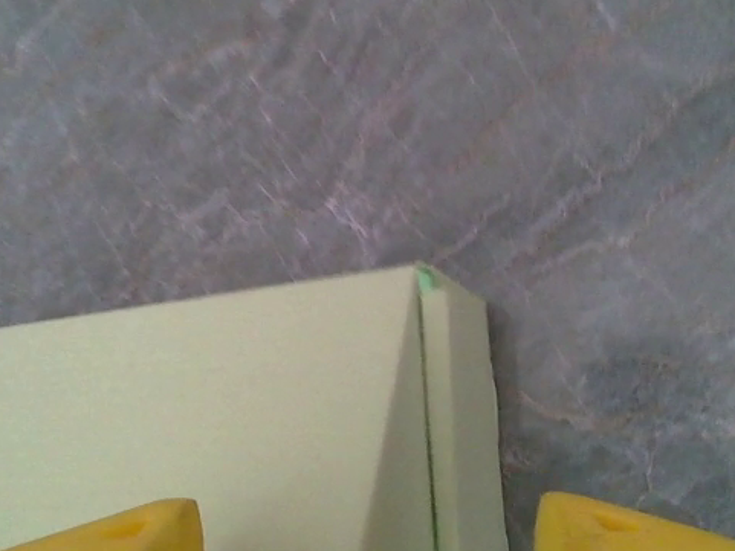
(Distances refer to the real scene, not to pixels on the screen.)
Operator: distance the spot at (37,270) and the spot at (64,202)
Robot: My estimate is 3.0 cm.
Operator: Camera-to-spot at (404,51) range?
Robot: Depth: 18.9 cm.
Operator: Is the spot at (332,521) more distant from the camera than 6.3 cm? (yes/no)
Robot: Yes
Operator: I'm trying to tell which is farther from the camera, the spot at (64,202) or the spot at (288,110).
Robot: That would be the spot at (64,202).
Operator: Which one is farther, camera-wise: the spot at (471,176) or the spot at (197,360)?
Robot: I'd go with the spot at (471,176).
